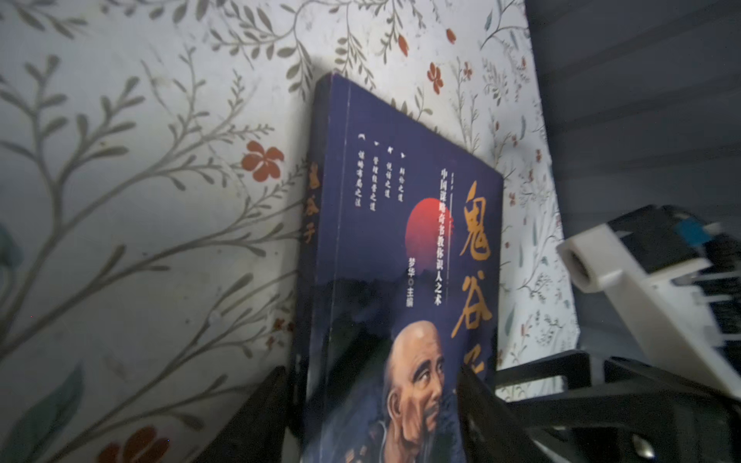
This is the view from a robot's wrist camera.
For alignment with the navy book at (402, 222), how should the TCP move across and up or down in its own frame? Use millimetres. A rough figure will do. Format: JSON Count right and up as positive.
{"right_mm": 14, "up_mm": 39}
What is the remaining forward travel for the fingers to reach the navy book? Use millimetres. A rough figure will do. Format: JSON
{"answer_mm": 43}
